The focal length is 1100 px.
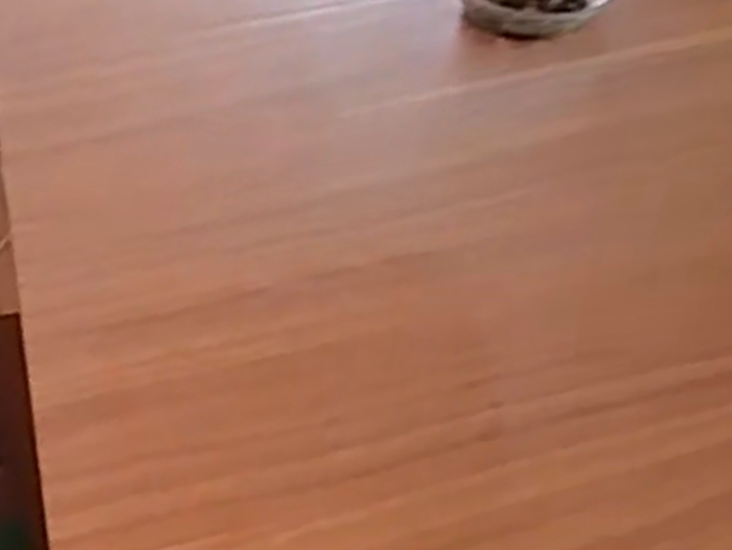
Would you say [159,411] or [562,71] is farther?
[562,71]

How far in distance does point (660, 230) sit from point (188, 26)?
318mm

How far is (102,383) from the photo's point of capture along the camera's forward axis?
1.539 feet

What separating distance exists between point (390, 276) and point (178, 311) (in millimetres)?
99

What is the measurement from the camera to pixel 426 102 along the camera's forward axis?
0.60 meters

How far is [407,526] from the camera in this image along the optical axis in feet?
1.37

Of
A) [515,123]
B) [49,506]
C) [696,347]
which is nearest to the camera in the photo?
[49,506]

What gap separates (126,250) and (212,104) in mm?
120

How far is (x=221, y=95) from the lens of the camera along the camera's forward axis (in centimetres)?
60.8

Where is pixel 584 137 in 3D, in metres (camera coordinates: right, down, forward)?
(0.113, -0.071, 0.575)

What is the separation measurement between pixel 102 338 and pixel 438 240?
0.16 metres

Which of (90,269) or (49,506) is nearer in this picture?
(49,506)

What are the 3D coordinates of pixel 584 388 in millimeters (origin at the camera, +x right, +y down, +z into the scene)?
(91, 47, 463)

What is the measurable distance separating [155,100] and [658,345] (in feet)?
1.00

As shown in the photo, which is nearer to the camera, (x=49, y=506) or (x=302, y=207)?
(x=49, y=506)

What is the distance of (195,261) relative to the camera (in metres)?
0.52

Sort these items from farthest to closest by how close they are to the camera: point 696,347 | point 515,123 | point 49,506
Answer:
point 515,123 → point 696,347 → point 49,506

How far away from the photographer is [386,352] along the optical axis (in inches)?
18.95

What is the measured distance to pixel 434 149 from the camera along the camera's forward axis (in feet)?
1.88

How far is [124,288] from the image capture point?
1.661 ft

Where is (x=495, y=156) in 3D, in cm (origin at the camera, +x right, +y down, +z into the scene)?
(6.6, -6.1, 56.6)

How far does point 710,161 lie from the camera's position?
22.36 inches

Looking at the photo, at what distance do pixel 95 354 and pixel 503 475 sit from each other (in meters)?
0.19
